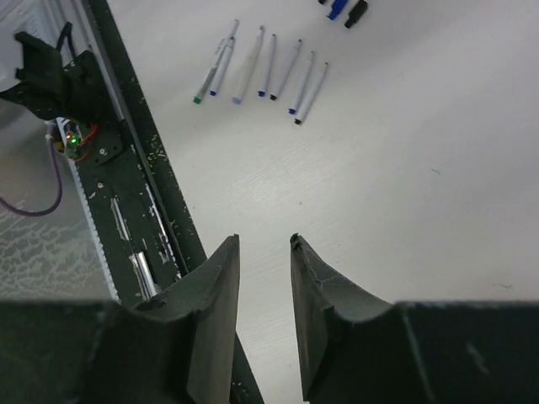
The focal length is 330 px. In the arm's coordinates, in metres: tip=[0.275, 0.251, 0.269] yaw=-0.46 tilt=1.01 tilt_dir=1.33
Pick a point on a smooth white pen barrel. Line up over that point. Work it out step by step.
Smooth white pen barrel: pixel (317, 83)
Spot straight below the gripper: (337, 233)
Gap right in the image: about -0.021 m
Gap up in the image: about 0.191 m
Image right, in the arm's axes = (cos(yaw), sin(yaw)) = (cos(-0.46), sin(-0.46)) = (0.896, -0.444)
Image up, in the arm's axes = (-sin(yaw), cos(yaw)) = (0.444, 0.896)
Move = gap right * image right + gap up * image up = -0.021 * (0.896, -0.444) + 0.191 * (0.444, 0.896) = (0.066, 0.180) m
New position = tip + move = (0.275, 0.251) + (0.066, 0.180) = (0.341, 0.431) m
Length of the move = sqrt(0.066^2 + 0.180^2) = 0.192 m
Lined up before moving (within 0.02 m)? 0.192 >= 0.02, so no
